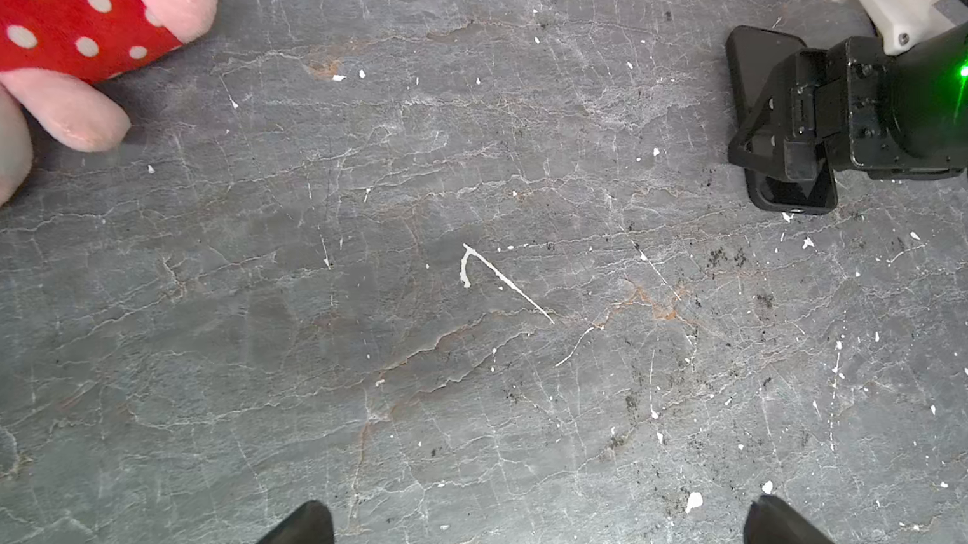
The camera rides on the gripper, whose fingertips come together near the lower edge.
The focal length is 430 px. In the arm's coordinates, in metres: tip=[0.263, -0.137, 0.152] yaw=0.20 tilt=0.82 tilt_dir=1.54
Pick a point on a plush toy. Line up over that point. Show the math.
Plush toy: at (61, 4)
Where the gripper would land: (477, 480)
Error right in the image ≈ -0.199 m
Error up in the image ≈ 0.192 m
Image right, in the arm's axes = (cos(yaw), sin(yaw)) = (cos(0.20), sin(0.20)) = (0.980, 0.199)
Image up, in the arm's axes = (-sin(yaw), cos(yaw)) = (-0.199, 0.980)
Move = error right × image right + error up × image up = -0.199 × (0.980, 0.199) + 0.192 × (-0.199, 0.980) = (-0.233, 0.149) m
New position = tip + move = (0.263, -0.137) + (-0.233, 0.149) = (0.030, 0.012) m
Length of the move = √((-0.233)² + 0.149²) = 0.277 m
Lined up before the move (within 0.02 m)? 0.277 ≥ 0.02, so no
